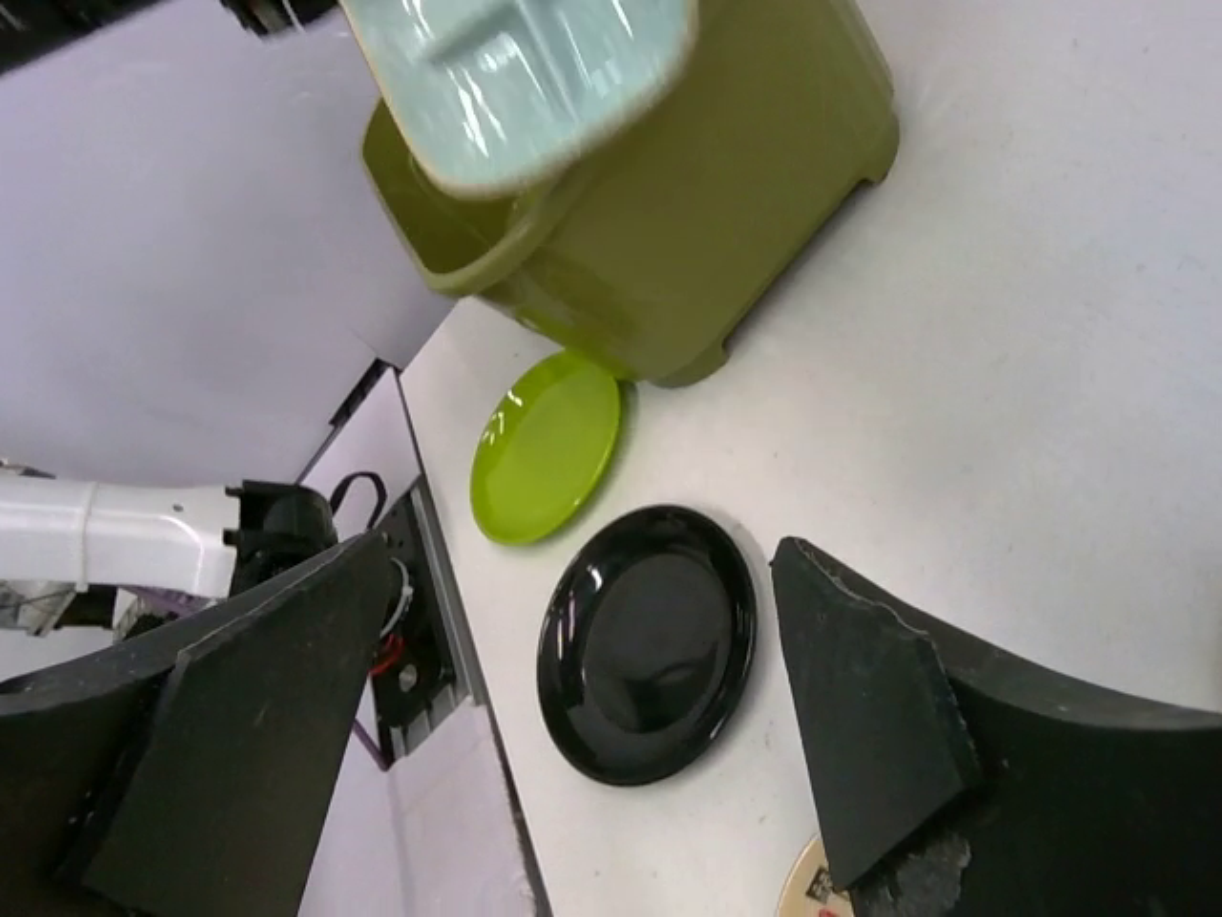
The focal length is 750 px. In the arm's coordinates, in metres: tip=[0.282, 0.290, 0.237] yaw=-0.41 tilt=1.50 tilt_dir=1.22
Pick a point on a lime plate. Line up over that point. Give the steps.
Lime plate: at (548, 442)
Spot straight below the gripper: (971, 753)
Offset right in the picture: about -0.236 m
Offset up in the picture: about 0.252 m
Picture right, in the arm's axes = (cos(yaw), sin(yaw)) = (cos(-0.41), sin(-0.41)) = (0.917, -0.399)
Picture up, in the arm's axes = (-sin(yaw), cos(yaw)) = (0.399, 0.917)
Move = offset right * picture right + offset up * picture up = -0.236 * (0.917, -0.399) + 0.252 * (0.399, 0.917) = (-0.116, 0.325) m
New position = tip + move = (0.282, 0.290) + (-0.116, 0.325) = (0.166, 0.615) m
Length of the move = sqrt((-0.116)^2 + 0.325^2) = 0.345 m
Lined up before the move (within 0.02 m)? 0.345 >= 0.02, so no
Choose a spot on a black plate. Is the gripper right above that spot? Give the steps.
Black plate: at (646, 640)
Spot straight below the gripper: (971, 753)
Offset right in the picture: about -0.153 m
Offset up in the picture: about 0.081 m
Picture right, in the arm's axes = (cos(yaw), sin(yaw)) = (cos(-0.41), sin(-0.41)) = (0.917, -0.399)
Picture up, in the arm's axes = (-sin(yaw), cos(yaw)) = (0.399, 0.917)
Move = offset right * picture right + offset up * picture up = -0.153 * (0.917, -0.399) + 0.081 * (0.399, 0.917) = (-0.108, 0.135) m
New position = tip + move = (0.282, 0.290) + (-0.108, 0.135) = (0.174, 0.425) m
Length of the move = sqrt((-0.108)^2 + 0.135^2) = 0.173 m
Lined up (within 0.02 m)? 0.173 >= 0.02, so no
